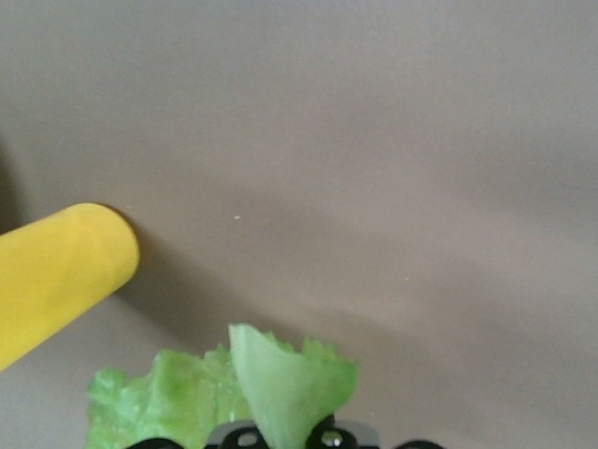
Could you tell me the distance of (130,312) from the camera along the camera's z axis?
0.28 m

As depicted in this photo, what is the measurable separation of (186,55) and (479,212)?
0.14 meters

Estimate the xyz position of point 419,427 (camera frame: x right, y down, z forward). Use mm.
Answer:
(59, 100, 243)

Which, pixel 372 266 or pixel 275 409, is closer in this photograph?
pixel 275 409

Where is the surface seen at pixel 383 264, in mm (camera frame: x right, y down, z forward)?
(37, 17, 219)

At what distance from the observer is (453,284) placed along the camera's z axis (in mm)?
212

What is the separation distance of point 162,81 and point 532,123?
15.7cm

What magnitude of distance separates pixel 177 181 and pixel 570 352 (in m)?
0.19

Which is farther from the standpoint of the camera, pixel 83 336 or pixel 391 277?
pixel 83 336

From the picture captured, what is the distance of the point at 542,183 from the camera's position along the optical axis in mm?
186

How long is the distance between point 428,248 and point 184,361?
0.11 meters

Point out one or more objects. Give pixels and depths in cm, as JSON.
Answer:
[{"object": "leaf", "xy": [291, 382], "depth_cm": 13.6}]

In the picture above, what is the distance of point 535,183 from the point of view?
0.19 meters

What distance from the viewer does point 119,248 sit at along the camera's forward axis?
24.9 cm

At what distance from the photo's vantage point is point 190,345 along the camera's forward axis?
276 mm

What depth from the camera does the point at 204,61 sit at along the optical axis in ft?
0.71

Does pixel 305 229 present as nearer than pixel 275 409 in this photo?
No

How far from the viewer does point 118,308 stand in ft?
0.93
